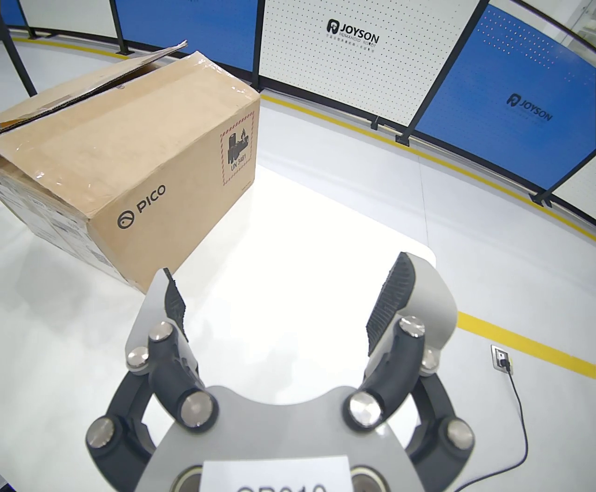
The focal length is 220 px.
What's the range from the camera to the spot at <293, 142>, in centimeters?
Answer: 166.2
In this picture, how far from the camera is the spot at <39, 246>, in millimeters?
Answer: 325
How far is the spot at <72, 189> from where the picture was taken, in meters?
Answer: 0.184
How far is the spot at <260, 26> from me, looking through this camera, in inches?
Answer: 67.6
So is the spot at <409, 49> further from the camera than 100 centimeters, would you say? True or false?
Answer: true
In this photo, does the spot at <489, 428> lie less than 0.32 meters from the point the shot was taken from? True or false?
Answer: false
